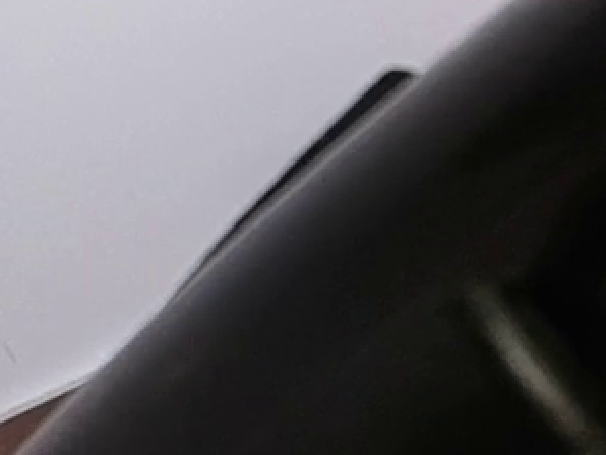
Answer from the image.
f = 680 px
**Question:** Say the depth of the spot at (206,68). Tell me briefly.
**Answer:** It's 520 mm away.

**Question:** Say whether the spot at (159,37) is located less than 320 mm from the camera that shot this. Yes or no?
**Answer:** No

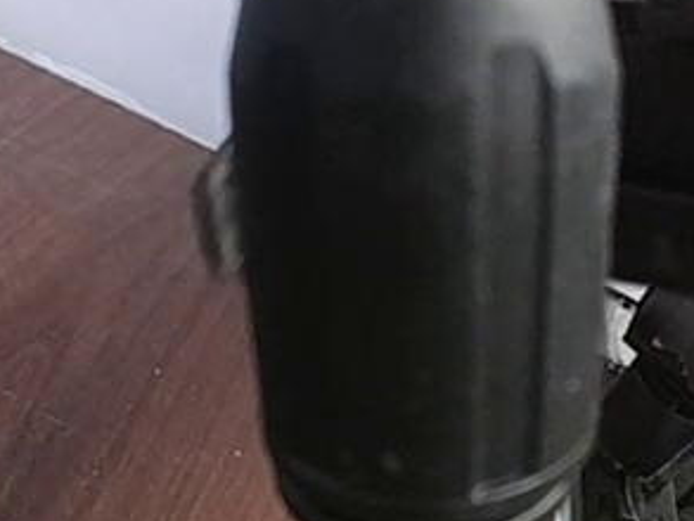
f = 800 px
**Question:** Say the depth of the spot at (500,10). Tell me briefly.
**Answer:** It's 40 mm away.

**Question:** Say whether the spot at (657,512) is located less than 1000 mm from the camera that shot this. Yes or no?
**Answer:** Yes

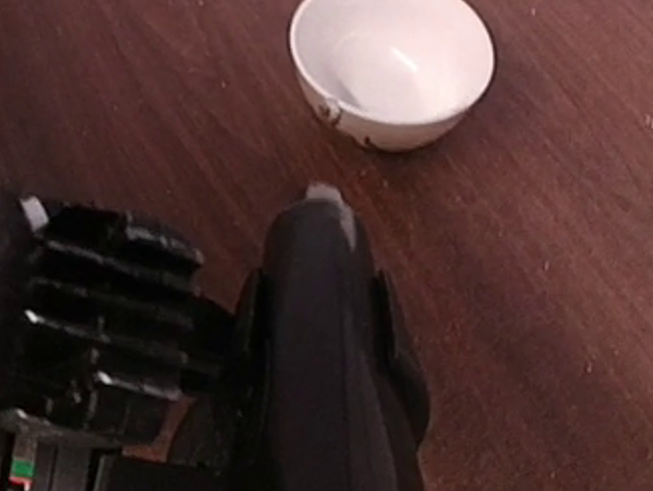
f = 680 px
**Question:** Say the depth of the spot at (351,437). Tell me briefly.
**Answer:** It's 104 mm away.

**Question:** Say whether the spot at (627,139) is located less than 210 mm from the camera that shot this. Yes or no?
**Answer:** No

